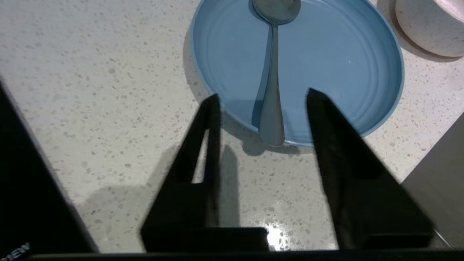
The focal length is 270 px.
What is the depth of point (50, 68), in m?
0.23
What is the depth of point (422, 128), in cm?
25.3
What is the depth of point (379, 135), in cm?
24.5
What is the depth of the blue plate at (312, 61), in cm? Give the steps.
True size: about 19.7 cm
Opposite edges: (193, 16), (401, 95)
Size in the image = sqrt((401 - 193)^2 + (95 - 16)^2) = 222 px
Distance = focal length * true size / size in the image = 270 * 19.7 / 222 = 24.0 cm
